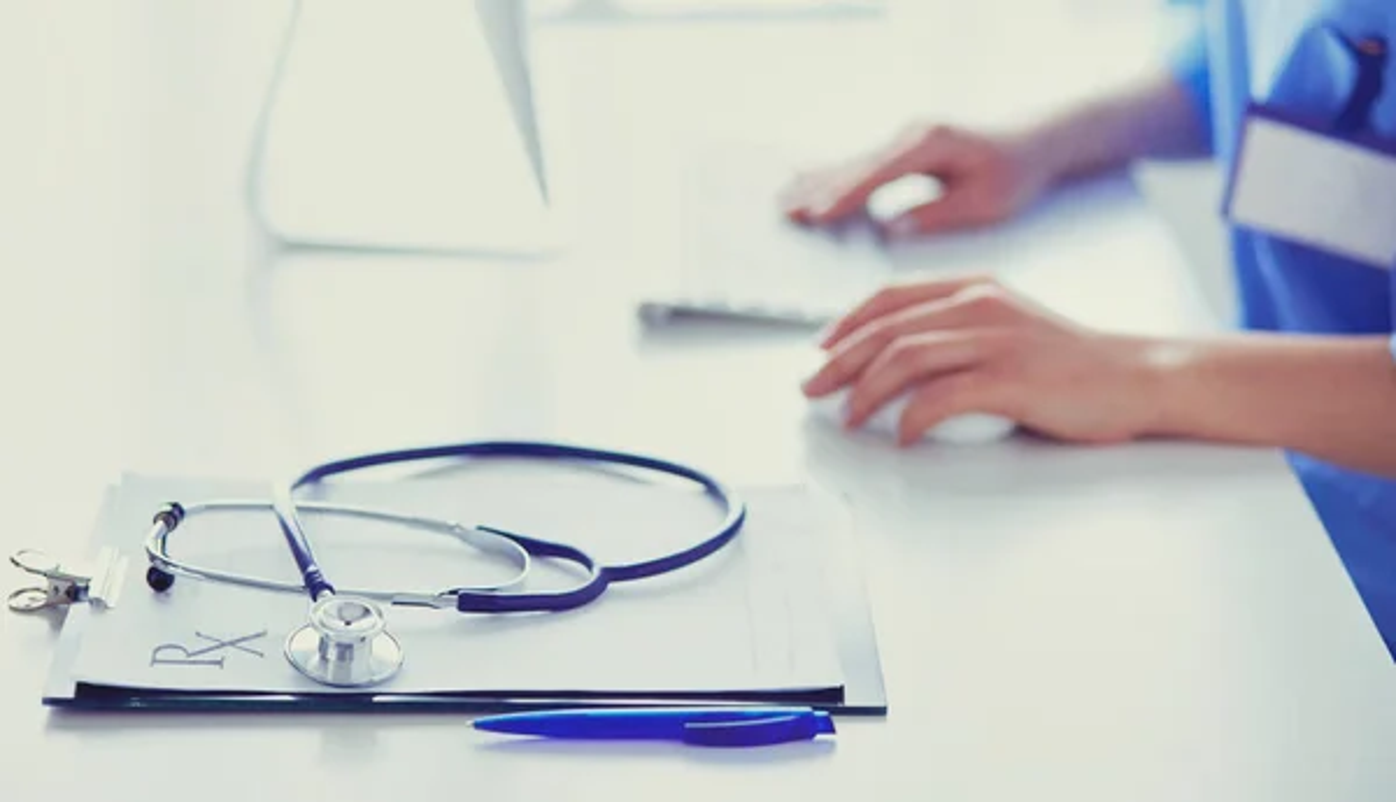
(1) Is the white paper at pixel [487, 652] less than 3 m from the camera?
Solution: Yep.
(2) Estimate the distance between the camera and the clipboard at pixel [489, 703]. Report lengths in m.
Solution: 1.20
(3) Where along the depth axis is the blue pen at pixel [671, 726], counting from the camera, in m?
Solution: 1.19
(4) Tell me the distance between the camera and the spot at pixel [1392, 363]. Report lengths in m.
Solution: 1.50
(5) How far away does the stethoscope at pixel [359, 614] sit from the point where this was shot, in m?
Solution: 1.22
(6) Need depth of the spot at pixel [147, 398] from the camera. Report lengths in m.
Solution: 1.45
